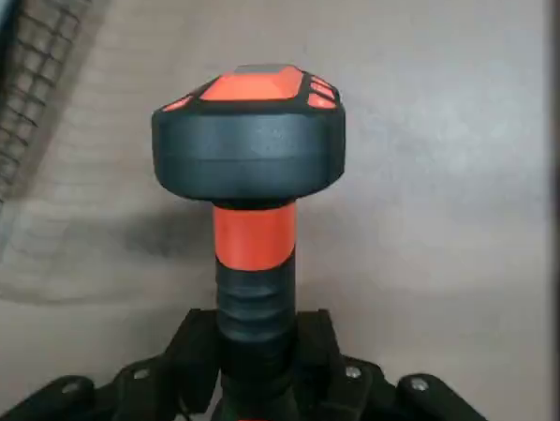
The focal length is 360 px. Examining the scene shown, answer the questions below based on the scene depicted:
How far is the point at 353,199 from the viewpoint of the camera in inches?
8.30

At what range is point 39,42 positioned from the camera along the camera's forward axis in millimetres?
219

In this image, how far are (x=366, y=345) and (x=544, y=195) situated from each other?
132 mm

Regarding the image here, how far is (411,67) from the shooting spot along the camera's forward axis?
203 millimetres

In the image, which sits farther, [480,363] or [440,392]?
[480,363]

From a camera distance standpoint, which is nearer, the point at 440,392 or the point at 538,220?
the point at 440,392

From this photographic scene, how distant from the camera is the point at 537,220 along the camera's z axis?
20.2cm

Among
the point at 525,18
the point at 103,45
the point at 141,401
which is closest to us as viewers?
the point at 141,401

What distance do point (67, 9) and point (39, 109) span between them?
62 millimetres

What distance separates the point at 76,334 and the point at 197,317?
15.0cm

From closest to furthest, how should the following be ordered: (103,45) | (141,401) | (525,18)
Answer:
1. (141,401)
2. (525,18)
3. (103,45)

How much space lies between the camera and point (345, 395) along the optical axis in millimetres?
91

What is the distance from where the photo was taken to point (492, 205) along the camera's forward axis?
0.20 metres

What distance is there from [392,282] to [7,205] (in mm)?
246

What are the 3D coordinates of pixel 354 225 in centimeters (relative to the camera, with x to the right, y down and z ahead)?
(4.4, 0.9, 21.2)

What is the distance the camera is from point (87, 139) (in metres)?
0.22

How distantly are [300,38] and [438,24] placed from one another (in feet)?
0.25

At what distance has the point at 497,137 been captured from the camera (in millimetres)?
201

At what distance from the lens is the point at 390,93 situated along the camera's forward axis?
0.20 m

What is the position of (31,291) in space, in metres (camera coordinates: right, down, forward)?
(-0.162, 0.052, 0.234)

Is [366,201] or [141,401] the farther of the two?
[366,201]

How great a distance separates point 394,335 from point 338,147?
158 millimetres

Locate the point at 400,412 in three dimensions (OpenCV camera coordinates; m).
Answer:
(0.031, 0.053, 0.093)
